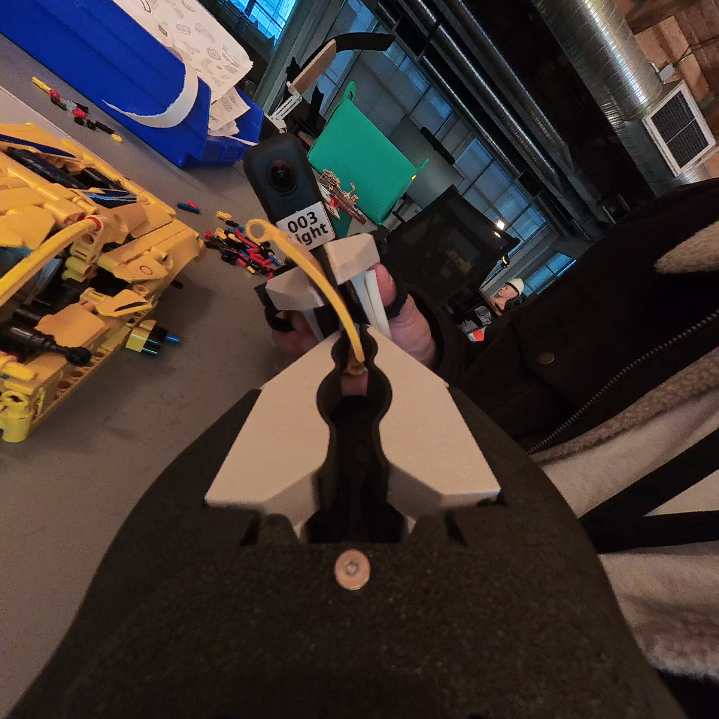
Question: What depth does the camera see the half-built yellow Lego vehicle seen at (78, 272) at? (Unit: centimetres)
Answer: 14.7 centimetres

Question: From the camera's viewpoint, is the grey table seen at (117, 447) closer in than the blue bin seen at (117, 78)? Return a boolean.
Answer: true

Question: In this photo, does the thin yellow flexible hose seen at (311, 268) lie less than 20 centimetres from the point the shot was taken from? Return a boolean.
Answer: true

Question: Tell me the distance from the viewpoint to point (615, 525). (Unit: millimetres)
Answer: 185 millimetres

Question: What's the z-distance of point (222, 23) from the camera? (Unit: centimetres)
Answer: 466.7 centimetres

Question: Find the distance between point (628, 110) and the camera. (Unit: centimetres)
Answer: 272.4 centimetres

